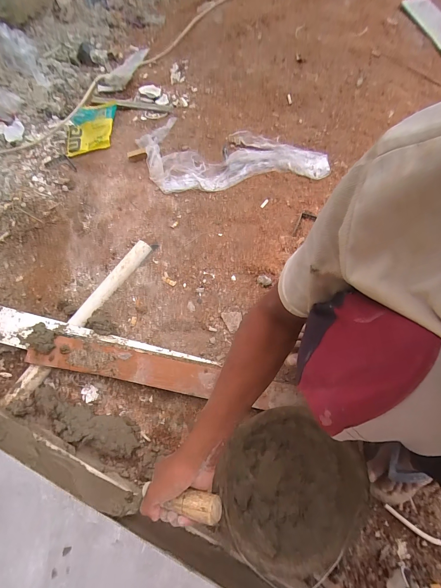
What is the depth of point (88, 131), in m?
0.947
